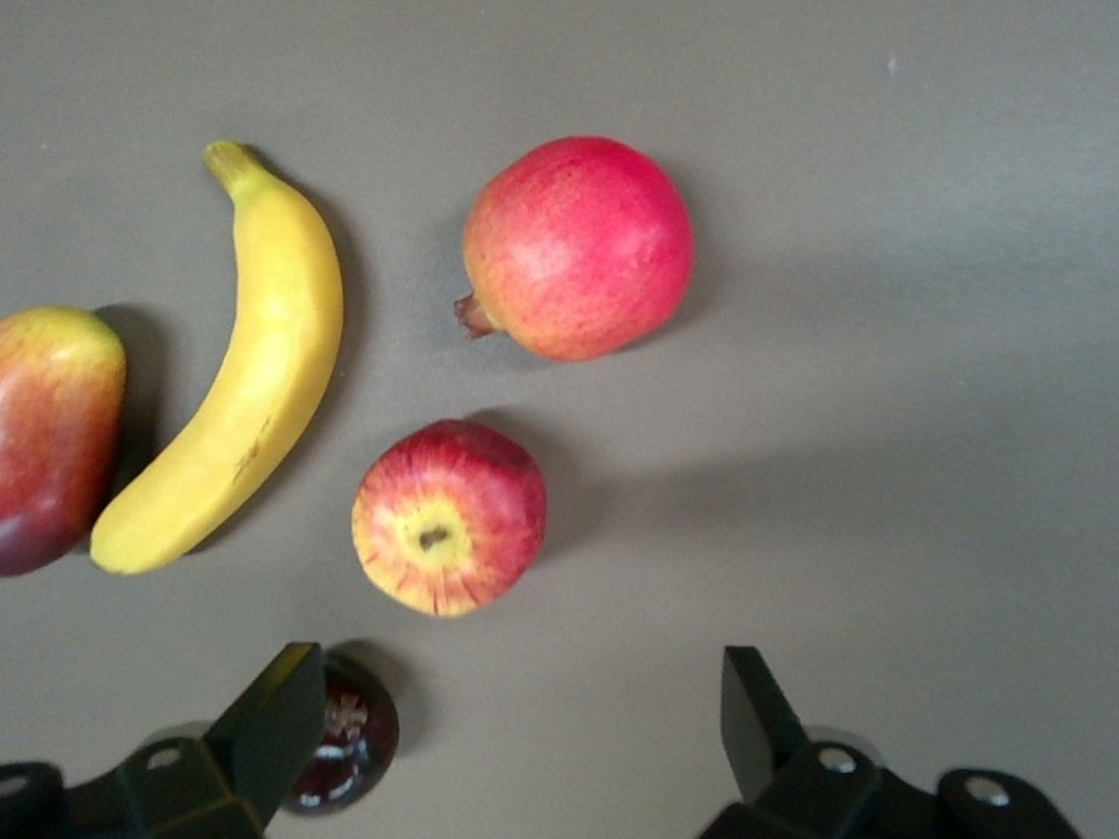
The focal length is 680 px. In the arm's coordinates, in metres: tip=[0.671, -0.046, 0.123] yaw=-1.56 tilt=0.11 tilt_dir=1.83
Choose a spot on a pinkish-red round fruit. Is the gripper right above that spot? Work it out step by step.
Pinkish-red round fruit: at (577, 236)
Where the gripper would land: (574, 535)
Gap right in the image ~ 0.010 m
Gap up in the image ~ 0.114 m
Image right, in the arm's axes = (cos(yaw), sin(yaw)) = (cos(-1.56), sin(-1.56)) = (0.011, -1.000)
Image up, in the arm's axes = (-sin(yaw), cos(yaw)) = (1.000, 0.011)
Move = gap right * image right + gap up * image up = 0.010 * (0.011, -1.000) + 0.114 * (1.000, 0.011) = (0.114, -0.009) m
Goal = tip + move = (0.671, -0.046) + (0.114, -0.009) = (0.785, -0.055) m
Distance to move = sqrt(0.114**2 + (-0.009)**2) = 0.114 m
Lined up (within 0.02 m)? 0.114 >= 0.02, so no
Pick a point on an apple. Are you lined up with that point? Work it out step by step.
Apple: at (448, 516)
Where the gripper would land: (574, 535)
Gap right in the image ~ -0.038 m
Gap up in the image ~ 0.023 m
Image right, in the arm's axes = (cos(yaw), sin(yaw)) = (cos(-1.56), sin(-1.56)) = (0.011, -1.000)
Image up, in the arm's axes = (-sin(yaw), cos(yaw)) = (1.000, 0.011)
Move = gap right * image right + gap up * image up = -0.038 * (0.011, -1.000) + 0.023 * (1.000, 0.011) = (0.023, 0.038) m
Goal = tip + move = (0.671, -0.046) + (0.023, 0.038) = (0.694, -0.008) m
Distance to move = sqrt(0.023**2 + 0.038**2) = 0.044 m
Lined up (within 0.02 m)? 0.044 >= 0.02, so no
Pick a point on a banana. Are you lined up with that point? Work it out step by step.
Banana: at (263, 401)
Where the gripper would land: (574, 535)
Gap right in the image ~ -0.116 m
Gap up in the image ~ 0.063 m
Image right, in the arm's axes = (cos(yaw), sin(yaw)) = (cos(-1.56), sin(-1.56)) = (0.011, -1.000)
Image up, in the arm's axes = (-sin(yaw), cos(yaw)) = (1.000, 0.011)
Move = gap right * image right + gap up * image up = -0.116 * (0.011, -1.000) + 0.063 * (1.000, 0.011) = (0.062, 0.117) m
Goal = tip + move = (0.671, -0.046) + (0.062, 0.117) = (0.733, 0.071) m
Distance to move = sqrt(0.062**2 + 0.117**2) = 0.132 m
Lined up (within 0.02 m)? 0.132 >= 0.02, so no
